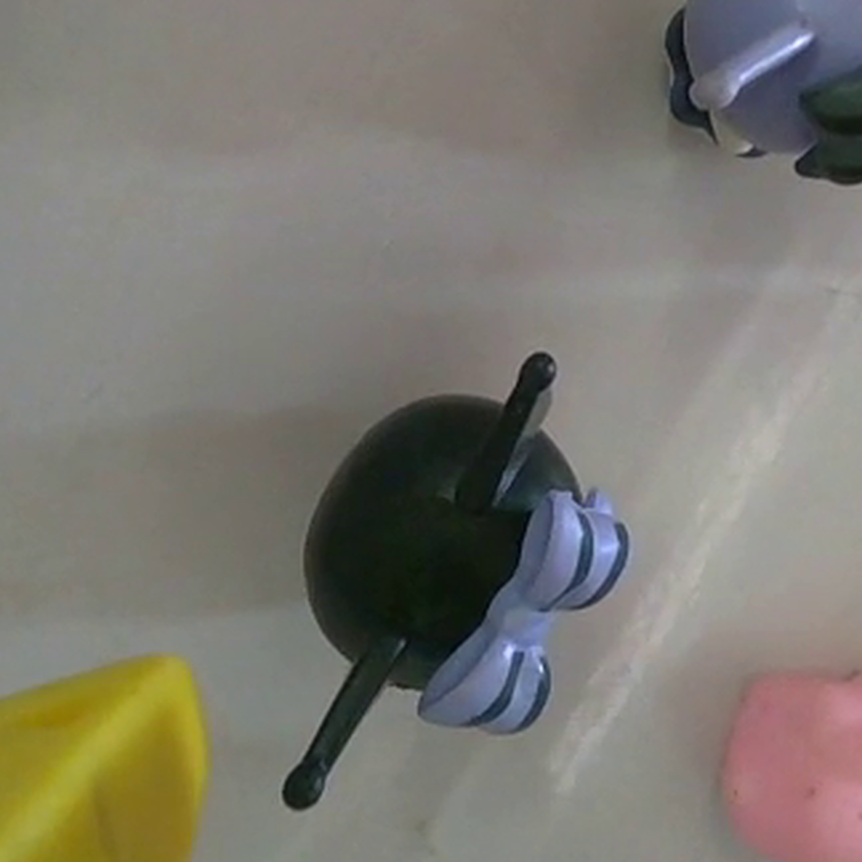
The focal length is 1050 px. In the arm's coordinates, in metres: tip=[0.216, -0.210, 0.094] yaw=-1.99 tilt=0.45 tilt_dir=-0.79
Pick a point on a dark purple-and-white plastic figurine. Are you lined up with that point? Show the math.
Dark purple-and-white plastic figurine: pixel (458, 533)
Where the gripper would land: (514, 628)
Error right in the image ~ -0.005 m
Error up in the image ~ 0.010 m
Image right, in the arm's axes = (cos(yaw), sin(yaw)) = (cos(-1.99), sin(-1.99)) = (-0.407, -0.913)
Image up, in the arm's axes = (-sin(yaw), cos(yaw)) = (0.913, -0.407)
Move = error right * image right + error up * image up = -0.005 * (-0.407, -0.913) + 0.010 * (0.913, -0.407) = (0.011, 0.000) m
New position = tip + move = (0.216, -0.210) + (0.011, 0.000) = (0.227, -0.210) m
Length of the move = sqrt(0.011**2 + 0.000**2) = 0.011 m
Lined up (within 0.02 m)? 0.011 < 0.02, so yes
